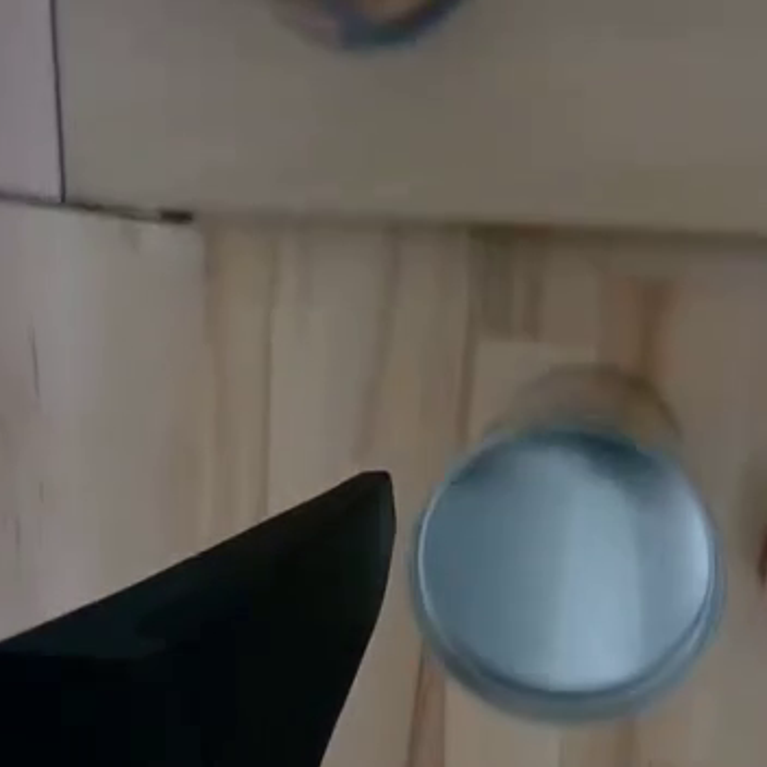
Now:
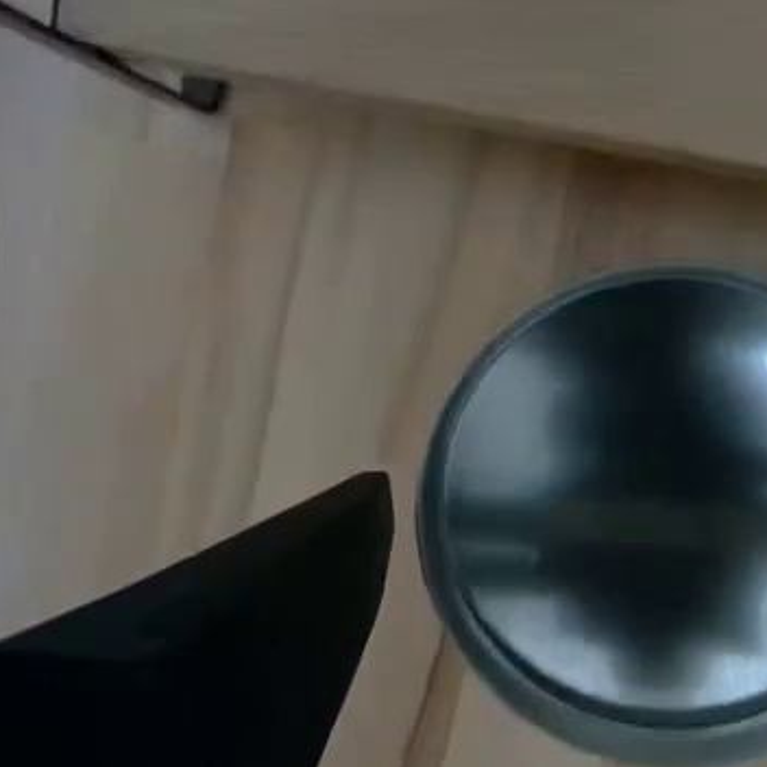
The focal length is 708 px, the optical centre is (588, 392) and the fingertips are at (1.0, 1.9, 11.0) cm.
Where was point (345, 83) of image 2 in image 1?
[284, 210]
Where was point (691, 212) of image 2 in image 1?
[568, 254]
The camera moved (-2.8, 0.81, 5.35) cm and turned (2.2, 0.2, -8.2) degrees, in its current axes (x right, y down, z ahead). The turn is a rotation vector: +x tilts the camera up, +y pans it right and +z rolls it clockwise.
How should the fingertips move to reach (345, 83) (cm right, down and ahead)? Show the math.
Same point in image 1: (284, 210)
Lens distortion: small
With the camera's turn undone = (284, 210) rotated by (-2.2, -0.2, 8.2) degrees = (311, 197)
Disparity in y = 197 - 83 = 114 px
Pixels from centre = 197 - 392 = -195 px
Depth = (focal length * move down - pixels from centre * move ahead) / disparity = (708 * 0.81 - (-195) * 5.35) / 114 = (573.48 - (-1043.25)) / 114 = 1616.73 / 114 = 14.2 cm
Right of the camera = (x - centre x) * depth / focal length = (345 - 588) * 14.2 / 708 = -4.9 cm
Down from the camera = (y - centre y) * depth / focal length = (83 - 392) * 14.2 / 708 = -6.2 cm
From the fingertips = (right, down, depth) - fingertips = (-4.9, -6.2, 14.2) - (1.0, 1.9, 11.0) = (-5.9, -8.1, 3.2) cm
Between the fingers? no
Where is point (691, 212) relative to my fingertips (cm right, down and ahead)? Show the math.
Same point in image 1: (568, 254)
Lens distortion: small
With the camera's turn undone = (568, 254) rotated by (-2.2, -0.2, 8.2) degrees = (583, 280)
Disparity in x = 583 - 691 = -108 px
Pixels from centre = 583 - 588 = -5 px
Depth = (focal length * move right - pixels from centre * move ahead) / disparity = (708 * (-2.8) - (-5) * 5.35) / (-108) = (-1982.4 - (-26.75)) / (-108) = -1955.65 / (-108) = 18.1 cm
Right of the camera = (x - centre x) * depth / focal length = (691 - 588) * 18.1 / 708 = 2.6 cm
Down from the camera = (y - centre y) * depth / focal length = (212 - 392) * 18.1 / 708 = -4.6 cm
From the fingertips = (right, down, depth) - fingertips = (2.6, -4.6, 18.1) - (1.0, 1.9, 11.0) = (1.6, -6.5, 7.1) cm
Between the fingers? no
